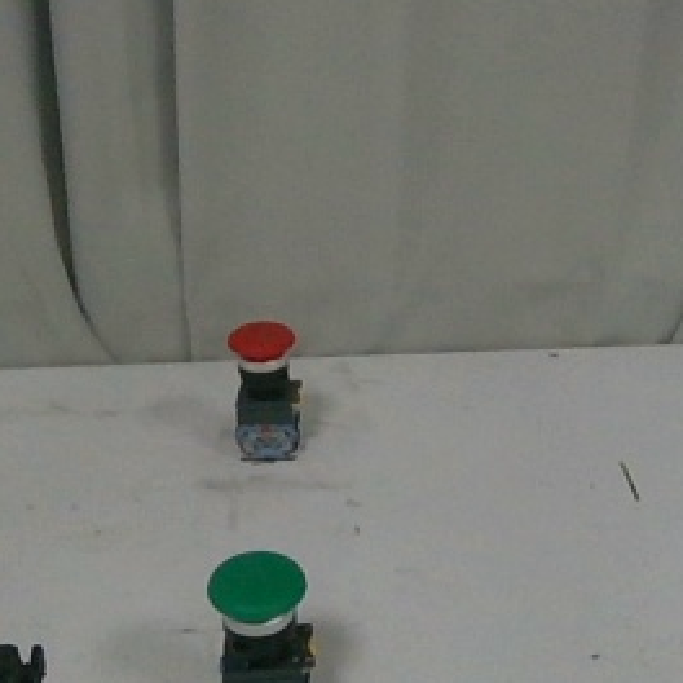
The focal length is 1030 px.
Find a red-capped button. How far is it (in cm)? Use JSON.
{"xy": [262, 340], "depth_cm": 57.8}
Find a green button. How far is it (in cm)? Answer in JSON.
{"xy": [257, 588], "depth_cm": 39.5}
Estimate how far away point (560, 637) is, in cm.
47.8
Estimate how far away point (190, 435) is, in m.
0.636
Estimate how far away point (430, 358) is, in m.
0.711
